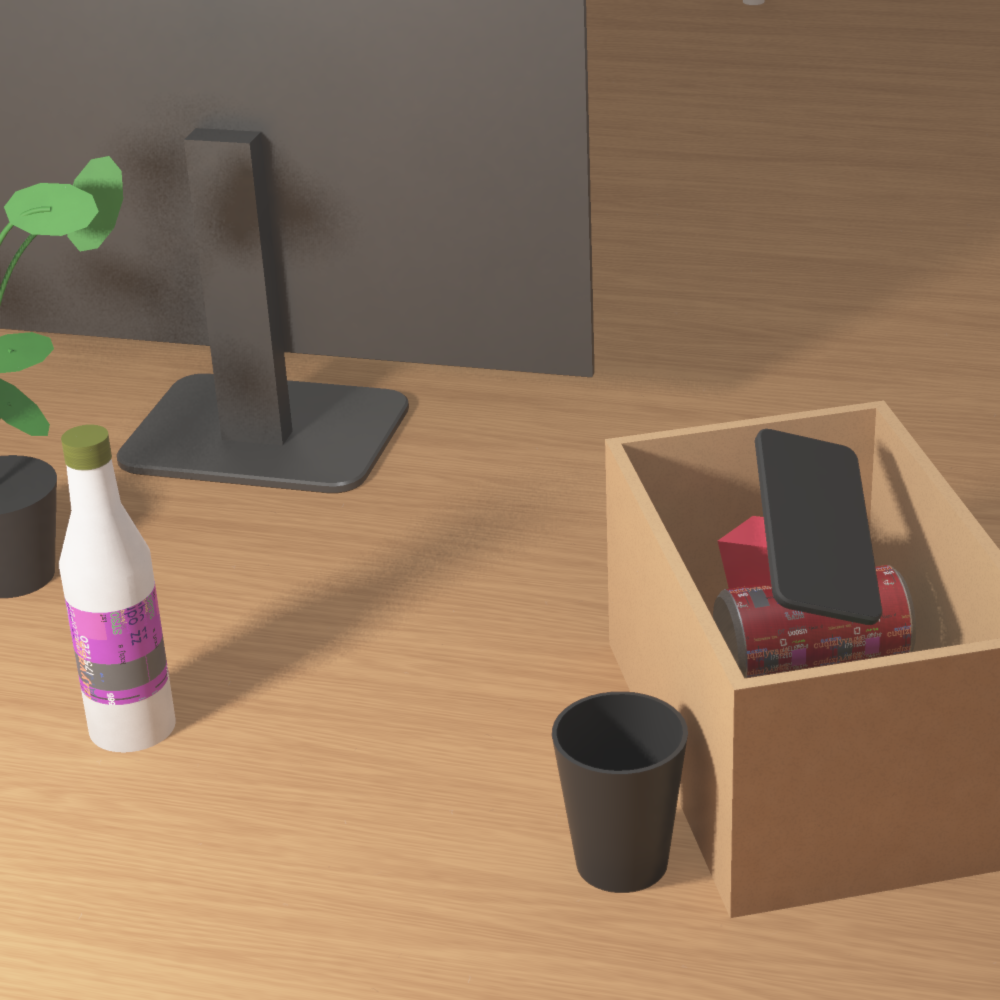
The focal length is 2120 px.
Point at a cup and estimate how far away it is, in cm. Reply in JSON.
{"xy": [620, 803], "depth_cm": 125.9}
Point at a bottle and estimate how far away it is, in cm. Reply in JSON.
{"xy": [112, 605], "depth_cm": 139.0}
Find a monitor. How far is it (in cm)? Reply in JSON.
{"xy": [304, 207], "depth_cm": 169.9}
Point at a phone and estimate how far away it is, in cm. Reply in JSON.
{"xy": [817, 528], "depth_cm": 136.9}
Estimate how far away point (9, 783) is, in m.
1.427
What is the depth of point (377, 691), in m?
1.499
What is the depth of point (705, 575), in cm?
151.3
